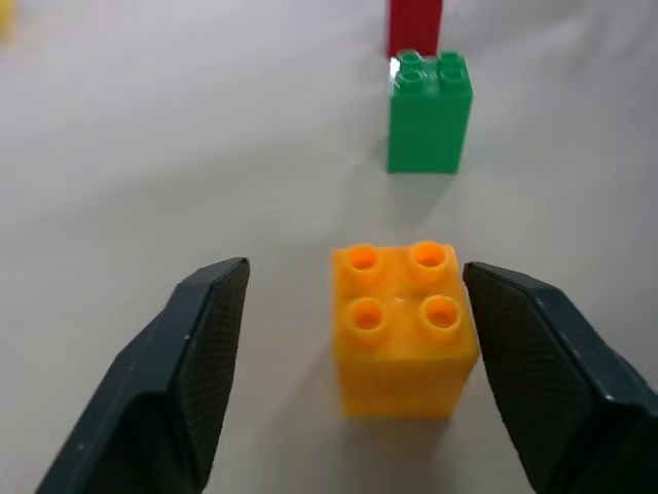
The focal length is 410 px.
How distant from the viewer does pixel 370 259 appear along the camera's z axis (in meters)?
0.104

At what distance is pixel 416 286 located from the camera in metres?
0.098

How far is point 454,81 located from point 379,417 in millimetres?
126

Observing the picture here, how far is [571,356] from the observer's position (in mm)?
62

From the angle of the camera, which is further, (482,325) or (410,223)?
(410,223)

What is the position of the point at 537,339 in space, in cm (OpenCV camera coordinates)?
(3.7, 1.6, 7.2)

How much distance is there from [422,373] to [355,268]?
1.15 inches

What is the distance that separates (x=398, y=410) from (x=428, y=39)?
0.682 feet

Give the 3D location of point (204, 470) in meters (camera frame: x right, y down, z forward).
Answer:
(-0.021, 0.038, 0.069)

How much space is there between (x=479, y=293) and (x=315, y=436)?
0.058 metres

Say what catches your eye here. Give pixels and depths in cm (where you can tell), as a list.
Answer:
- orange-yellow cube (404,326): 9.2 cm
- red cube (414,23): 22.5 cm
- green cube (428,110): 16.1 cm
- table (154,153)

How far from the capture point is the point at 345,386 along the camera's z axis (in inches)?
3.95

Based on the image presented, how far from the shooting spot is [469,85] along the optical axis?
16.0 cm

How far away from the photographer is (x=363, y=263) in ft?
0.343

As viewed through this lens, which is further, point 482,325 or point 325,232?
point 325,232

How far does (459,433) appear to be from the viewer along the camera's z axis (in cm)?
10.7

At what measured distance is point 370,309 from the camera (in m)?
0.093

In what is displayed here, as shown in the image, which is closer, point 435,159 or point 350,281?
point 350,281
